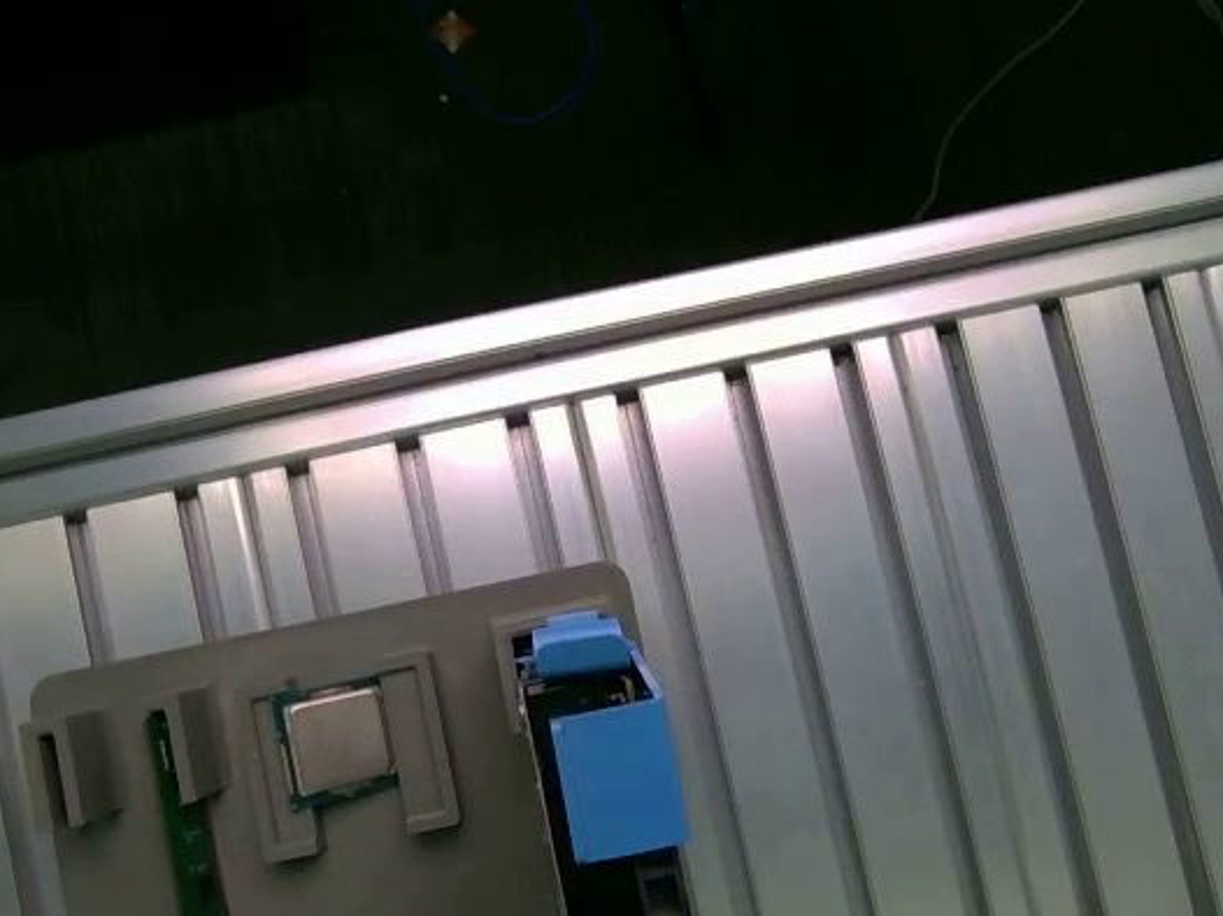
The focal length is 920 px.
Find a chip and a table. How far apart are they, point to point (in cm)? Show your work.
Chip: pixel (335, 740), depth: about 30.0 cm
Table: pixel (942, 605), depth: about 32.4 cm
Offset in the image plane: about 21.3 cm
Depth offset = 32.4 - 30.0 = 2.4 cm
Total distance = sqrt(offset in the image plane^2 + depth offset^2) = sqrt(21.3^2 + 2.4^2) = 21.4 cm
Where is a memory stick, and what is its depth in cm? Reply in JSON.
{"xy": [196, 870], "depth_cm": 29.1}
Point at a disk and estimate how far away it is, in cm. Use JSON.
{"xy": [612, 782], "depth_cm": 16.3}
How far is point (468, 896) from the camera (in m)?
0.308
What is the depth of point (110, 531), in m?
0.318
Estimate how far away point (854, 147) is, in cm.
114.3
